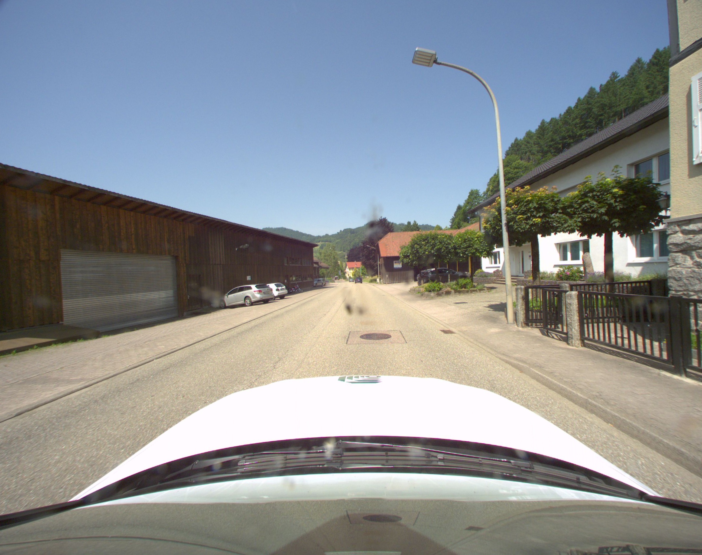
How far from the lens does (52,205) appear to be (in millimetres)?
12013

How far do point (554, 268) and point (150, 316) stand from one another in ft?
81.8

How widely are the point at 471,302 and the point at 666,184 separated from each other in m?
8.00

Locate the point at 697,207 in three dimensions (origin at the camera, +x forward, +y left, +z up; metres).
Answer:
(4.23, -5.51, 1.09)

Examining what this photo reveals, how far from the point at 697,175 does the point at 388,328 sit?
21.3 feet

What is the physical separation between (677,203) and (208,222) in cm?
2365

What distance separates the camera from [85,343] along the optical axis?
30.9 ft

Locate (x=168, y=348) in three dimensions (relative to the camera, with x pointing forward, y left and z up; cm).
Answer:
(650, 465, -178)

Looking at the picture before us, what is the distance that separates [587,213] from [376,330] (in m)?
6.42

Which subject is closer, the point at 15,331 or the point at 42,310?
the point at 15,331

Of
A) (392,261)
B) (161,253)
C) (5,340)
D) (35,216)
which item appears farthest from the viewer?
(392,261)

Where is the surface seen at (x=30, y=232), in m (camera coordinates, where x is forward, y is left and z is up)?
(11.30, 13.99, 1.86)

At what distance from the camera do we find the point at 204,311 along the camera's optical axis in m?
18.3

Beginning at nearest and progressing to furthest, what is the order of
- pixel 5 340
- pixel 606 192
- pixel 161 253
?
pixel 606 192
pixel 5 340
pixel 161 253

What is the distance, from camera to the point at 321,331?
294 inches

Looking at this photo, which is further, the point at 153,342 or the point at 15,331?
the point at 15,331

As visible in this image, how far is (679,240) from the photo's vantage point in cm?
443

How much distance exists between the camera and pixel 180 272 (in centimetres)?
1853

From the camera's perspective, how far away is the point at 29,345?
9.48m

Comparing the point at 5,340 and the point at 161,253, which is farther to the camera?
the point at 161,253

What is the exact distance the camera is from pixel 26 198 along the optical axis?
1124cm

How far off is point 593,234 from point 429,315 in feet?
18.0

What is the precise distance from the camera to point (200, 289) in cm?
2034
